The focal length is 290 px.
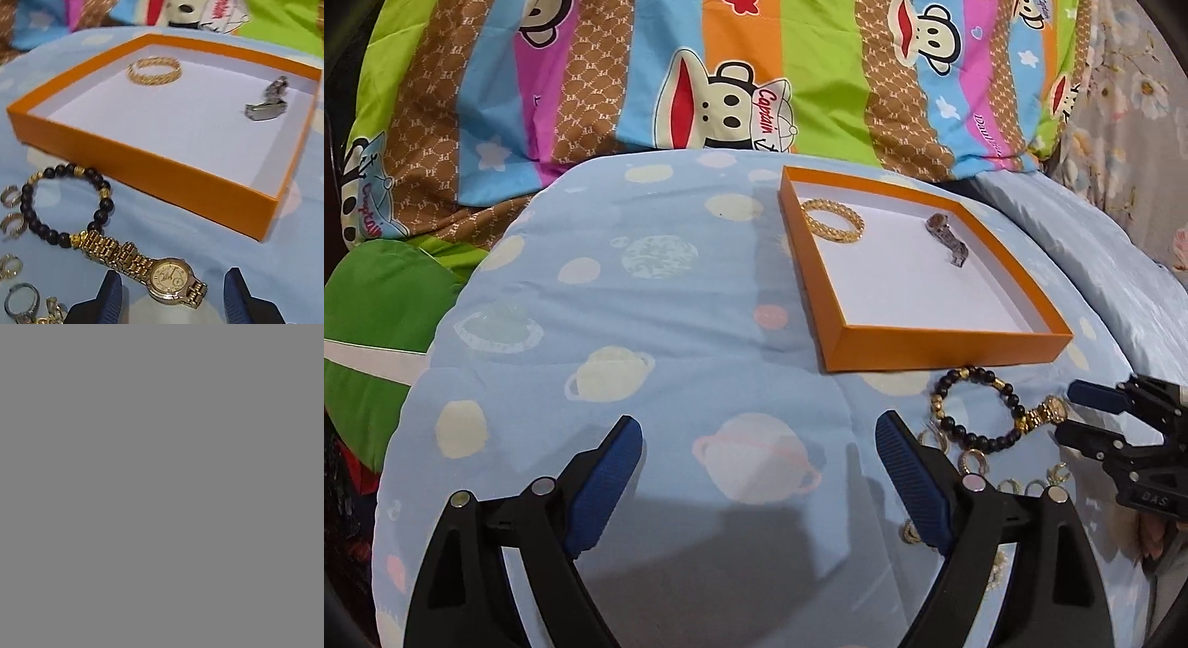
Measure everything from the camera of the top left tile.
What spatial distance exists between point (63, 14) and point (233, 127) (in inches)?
23.82

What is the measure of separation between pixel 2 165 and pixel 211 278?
180 mm

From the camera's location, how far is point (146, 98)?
26.6 centimetres

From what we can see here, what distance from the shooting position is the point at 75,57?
1.237ft

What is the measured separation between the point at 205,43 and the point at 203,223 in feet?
0.758

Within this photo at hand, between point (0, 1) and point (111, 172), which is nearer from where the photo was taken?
point (111, 172)

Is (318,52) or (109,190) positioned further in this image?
(318,52)

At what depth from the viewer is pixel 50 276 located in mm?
133

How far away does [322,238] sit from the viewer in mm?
140

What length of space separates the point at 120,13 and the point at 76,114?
39.3 cm

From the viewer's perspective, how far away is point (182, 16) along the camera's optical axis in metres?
0.483

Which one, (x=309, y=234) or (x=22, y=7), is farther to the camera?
(x=22, y=7)

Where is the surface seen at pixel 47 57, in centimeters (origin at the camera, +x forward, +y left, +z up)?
(40.3, 17.5, 16.5)

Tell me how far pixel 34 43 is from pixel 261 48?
525 mm

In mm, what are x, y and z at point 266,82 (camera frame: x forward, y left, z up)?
(285, -107, 86)

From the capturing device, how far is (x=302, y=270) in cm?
12.7

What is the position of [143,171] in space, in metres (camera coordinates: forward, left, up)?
(0.160, 0.010, -0.005)

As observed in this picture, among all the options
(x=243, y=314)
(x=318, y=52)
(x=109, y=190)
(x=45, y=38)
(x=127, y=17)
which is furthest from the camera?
(x=45, y=38)

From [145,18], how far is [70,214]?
48.0 centimetres

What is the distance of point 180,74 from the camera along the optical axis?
299 millimetres

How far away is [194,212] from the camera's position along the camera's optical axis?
15.7 cm

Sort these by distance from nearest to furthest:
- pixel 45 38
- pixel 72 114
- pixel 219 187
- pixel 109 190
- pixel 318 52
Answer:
pixel 219 187
pixel 109 190
pixel 72 114
pixel 318 52
pixel 45 38

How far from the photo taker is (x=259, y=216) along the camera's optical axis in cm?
13.1
